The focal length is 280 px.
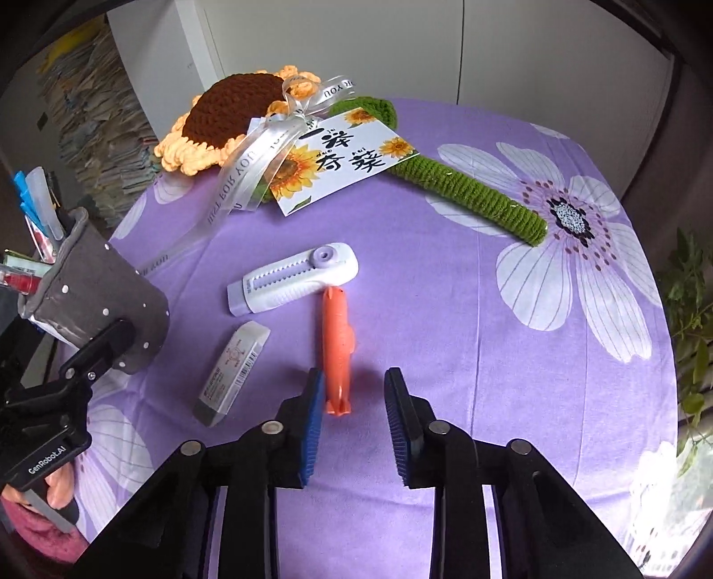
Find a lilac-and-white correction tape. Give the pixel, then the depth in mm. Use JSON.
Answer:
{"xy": [294, 279], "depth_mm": 151}

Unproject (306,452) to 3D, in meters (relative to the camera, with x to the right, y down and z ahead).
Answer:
(-0.014, 0.044, 0.072)

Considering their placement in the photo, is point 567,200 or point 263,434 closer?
point 263,434

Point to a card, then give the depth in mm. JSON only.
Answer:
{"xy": [343, 156], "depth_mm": 186}

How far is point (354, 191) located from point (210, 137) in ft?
0.538

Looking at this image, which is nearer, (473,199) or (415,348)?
(415,348)

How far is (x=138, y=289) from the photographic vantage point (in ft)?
0.431

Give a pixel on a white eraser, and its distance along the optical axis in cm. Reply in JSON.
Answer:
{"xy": [234, 370], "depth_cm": 13.2}

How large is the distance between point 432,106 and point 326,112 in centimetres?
16.5

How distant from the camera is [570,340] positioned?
0.132 metres

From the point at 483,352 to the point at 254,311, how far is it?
0.131 metres

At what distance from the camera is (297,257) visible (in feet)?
0.519

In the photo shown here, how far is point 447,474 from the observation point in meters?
0.057

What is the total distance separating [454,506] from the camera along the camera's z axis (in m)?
0.047

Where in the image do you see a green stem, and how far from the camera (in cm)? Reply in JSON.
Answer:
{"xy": [473, 196], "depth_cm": 16.9}

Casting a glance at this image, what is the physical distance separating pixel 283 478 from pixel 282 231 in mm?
164

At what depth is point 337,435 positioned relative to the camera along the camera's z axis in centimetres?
12.2

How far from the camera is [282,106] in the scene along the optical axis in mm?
201

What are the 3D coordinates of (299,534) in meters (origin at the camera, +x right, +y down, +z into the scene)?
(-0.027, 0.112, 0.097)

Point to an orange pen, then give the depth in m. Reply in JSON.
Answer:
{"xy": [337, 352], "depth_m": 0.132}

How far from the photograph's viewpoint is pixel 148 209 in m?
0.237

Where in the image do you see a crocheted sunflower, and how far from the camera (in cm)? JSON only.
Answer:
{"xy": [232, 112], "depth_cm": 20.2}

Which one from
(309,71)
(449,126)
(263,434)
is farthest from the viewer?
(309,71)
